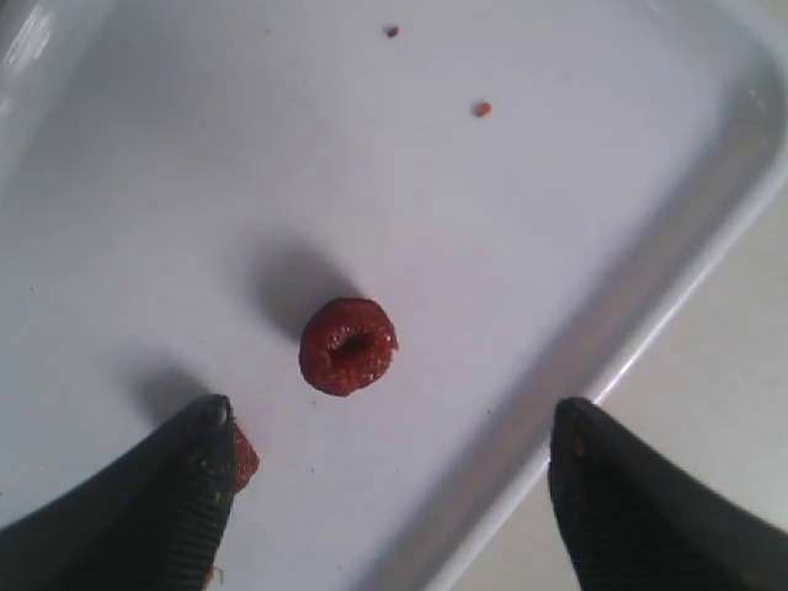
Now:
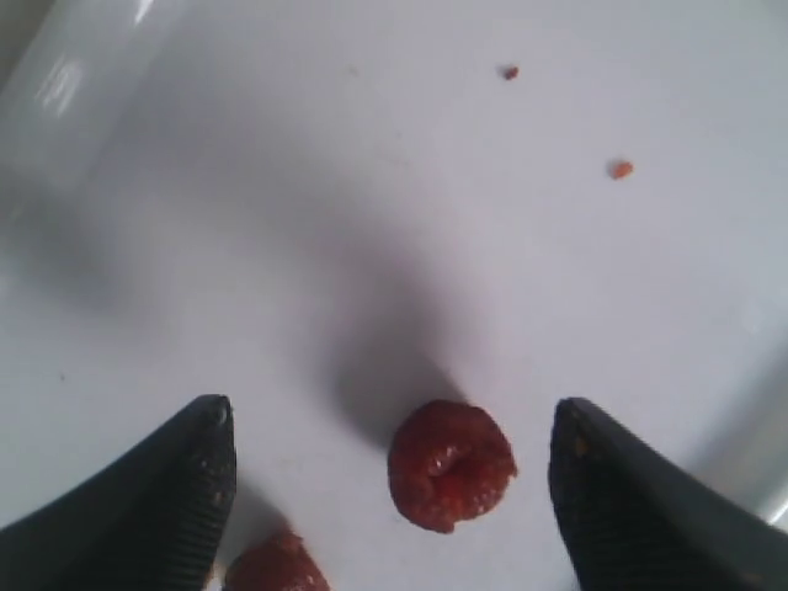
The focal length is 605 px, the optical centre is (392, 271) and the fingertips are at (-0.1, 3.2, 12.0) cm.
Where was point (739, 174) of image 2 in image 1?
[577, 111]
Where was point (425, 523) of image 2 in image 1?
[325, 388]
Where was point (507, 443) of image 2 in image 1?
[392, 326]
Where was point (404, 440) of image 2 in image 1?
[311, 328]
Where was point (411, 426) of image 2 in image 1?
[317, 318]
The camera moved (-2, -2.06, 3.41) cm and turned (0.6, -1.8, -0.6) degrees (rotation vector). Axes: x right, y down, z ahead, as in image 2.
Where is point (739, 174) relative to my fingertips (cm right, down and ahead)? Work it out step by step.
Match in image 1: (577, 111)
Lens distortion: small
Corrected for the turn = (577, 111) rotated by (-0.6, 1.8, 0.6) degrees = (599, 118)
Disparity in x = 599 − 739 = -140 px
Pixels from centre = 599 − 392 = 207 px
Depth = (focal length × move right − pixels from centre × move ahead) / disparity = (605 × (-2) − 207 × 3.41) / (-140) = (-1210 − 705.87) / (-140) = -1915.87 / (-140) = 13.7 cm
Right of the camera = (x − centre x) × depth / focal length = (739 − 392) × 13.7 / 605 = 7.9 cm
Down from the camera = (y − centre y) × depth / focal length = (174 − 271) × 13.7 / 605 = -2.2 cm
Offset = (right, down, depth) − fingertips = (7.9, -2.2, 13.7) − (-0.1, 3.2, 12.0) = (8.0, -5.4, 1.7) cm
Would the fingertips close on that exact spot? no
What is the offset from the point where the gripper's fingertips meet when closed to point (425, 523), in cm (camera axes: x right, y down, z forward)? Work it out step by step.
Match in image 1: (325, 388)
Lens distortion: small
Corrected for the turn = (325, 388) rotated by (-0.6, 1.8, 0.6) degrees = (343, 394)
Disparity in y = 394 − 523 = -129 px
Pixels from centre = 394 − 271 = 123 px
Depth = (focal length × move down − pixels from centre × move ahead) / disparity = (605 × (-2.06) − 123 × 3.41) / (-129) = (-1246.3 − 419.43) / (-129) = -1665.73 / (-129) = 12.9 cm
Right of the camera = (x − centre x) × depth / focal length = (425 − 392) × 12.9 / 605 = 0.7 cm
Down from the camera = (y − centre y) × depth / focal length = (523 − 271) × 12.9 / 605 = 5.4 cm
Offset = (right, down, depth) − fingertips = (0.7, 5.4, 12.9) − (-0.1, 3.2, 12.0) = (0.8, 2.2, 0.9) cm
Would the fingertips close on that exact spot? no
